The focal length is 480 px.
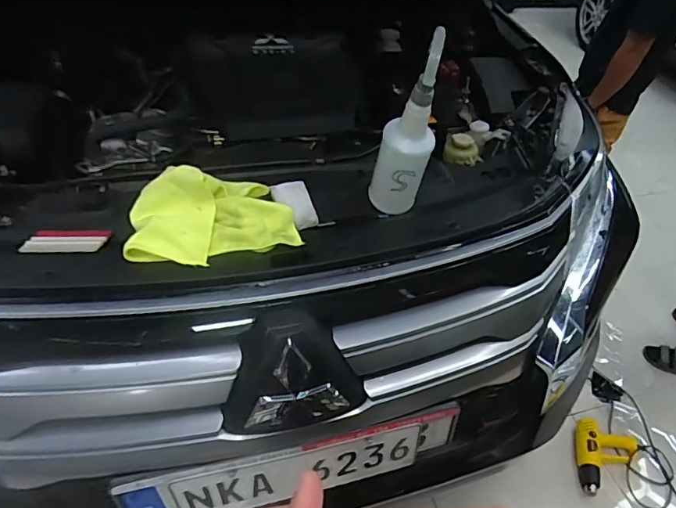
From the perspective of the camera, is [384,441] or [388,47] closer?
[384,441]

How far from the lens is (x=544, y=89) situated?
112.5 cm

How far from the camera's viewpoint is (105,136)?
3.354 feet

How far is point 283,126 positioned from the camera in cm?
108.3

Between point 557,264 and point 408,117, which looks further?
point 557,264

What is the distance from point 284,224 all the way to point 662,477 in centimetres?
151.7

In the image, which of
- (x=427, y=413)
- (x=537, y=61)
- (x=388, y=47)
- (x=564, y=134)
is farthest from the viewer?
(x=388, y=47)

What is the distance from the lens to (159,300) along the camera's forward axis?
69.0 cm

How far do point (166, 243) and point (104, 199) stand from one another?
7.64 inches

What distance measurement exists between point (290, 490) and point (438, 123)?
85.0 centimetres

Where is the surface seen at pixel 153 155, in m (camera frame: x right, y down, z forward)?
(-0.367, -0.200, 1.037)

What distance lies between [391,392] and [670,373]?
157.1 centimetres

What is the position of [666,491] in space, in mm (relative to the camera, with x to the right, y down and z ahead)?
(1040, 754, 1406)

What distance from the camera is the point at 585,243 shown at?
91.8 centimetres

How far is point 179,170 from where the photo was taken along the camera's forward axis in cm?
75.8

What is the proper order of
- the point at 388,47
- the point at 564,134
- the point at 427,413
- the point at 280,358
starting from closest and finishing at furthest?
the point at 280,358
the point at 427,413
the point at 564,134
the point at 388,47

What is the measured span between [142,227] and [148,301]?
122 millimetres

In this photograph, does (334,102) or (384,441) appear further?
(334,102)

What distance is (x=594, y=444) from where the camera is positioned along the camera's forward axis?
1479 millimetres

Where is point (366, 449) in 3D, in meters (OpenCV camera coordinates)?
(0.050, 0.322, 0.792)

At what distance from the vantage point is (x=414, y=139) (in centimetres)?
74.7

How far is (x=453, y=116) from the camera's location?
1.152 m

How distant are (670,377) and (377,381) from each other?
1578 millimetres
